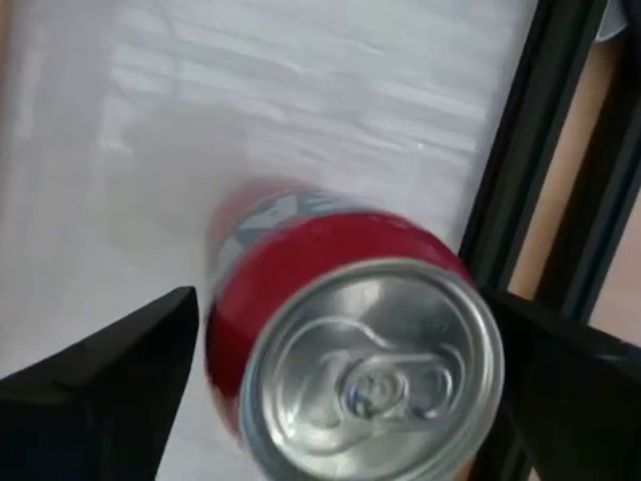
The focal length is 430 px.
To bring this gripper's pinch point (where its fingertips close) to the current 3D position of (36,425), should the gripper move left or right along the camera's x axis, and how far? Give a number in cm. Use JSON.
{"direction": "left", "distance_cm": 3.8}

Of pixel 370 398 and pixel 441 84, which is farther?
pixel 441 84

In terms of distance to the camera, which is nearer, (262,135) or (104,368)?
(104,368)

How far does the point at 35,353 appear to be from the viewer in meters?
0.184

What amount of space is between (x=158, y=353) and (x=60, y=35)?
0.487ft

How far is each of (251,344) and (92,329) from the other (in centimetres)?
14.3

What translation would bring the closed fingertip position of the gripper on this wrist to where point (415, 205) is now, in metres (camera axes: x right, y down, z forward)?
(0.042, -0.036, 0.106)

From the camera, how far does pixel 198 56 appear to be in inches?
6.95

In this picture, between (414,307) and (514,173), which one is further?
(514,173)

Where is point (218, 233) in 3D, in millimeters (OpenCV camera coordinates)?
(-46, -3, 194)

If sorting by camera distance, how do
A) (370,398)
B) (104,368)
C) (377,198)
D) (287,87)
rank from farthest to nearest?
(377,198)
(287,87)
(370,398)
(104,368)

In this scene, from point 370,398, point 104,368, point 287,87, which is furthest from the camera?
point 287,87

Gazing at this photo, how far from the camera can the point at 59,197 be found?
17.4cm

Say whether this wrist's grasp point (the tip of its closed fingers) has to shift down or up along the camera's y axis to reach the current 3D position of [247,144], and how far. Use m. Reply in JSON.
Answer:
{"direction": "up", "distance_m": 0.061}

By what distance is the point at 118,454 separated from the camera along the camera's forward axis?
67 mm

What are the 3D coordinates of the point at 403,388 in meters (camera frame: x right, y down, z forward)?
(0.016, 0.029, 0.085)

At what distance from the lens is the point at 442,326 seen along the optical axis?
8.6cm

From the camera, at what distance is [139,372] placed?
7.3 centimetres

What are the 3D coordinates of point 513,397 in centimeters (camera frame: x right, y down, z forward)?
(4.1, 3.3, 9.4)

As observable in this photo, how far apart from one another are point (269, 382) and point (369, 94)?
0.154 meters

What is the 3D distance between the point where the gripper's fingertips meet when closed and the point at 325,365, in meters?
0.028

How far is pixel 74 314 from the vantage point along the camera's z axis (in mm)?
185

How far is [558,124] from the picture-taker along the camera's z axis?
209 millimetres

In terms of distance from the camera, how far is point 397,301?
8.3 centimetres

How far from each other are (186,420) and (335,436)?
15.1 cm

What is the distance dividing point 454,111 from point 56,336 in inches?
8.29

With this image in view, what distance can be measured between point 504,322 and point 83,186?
6.51 inches
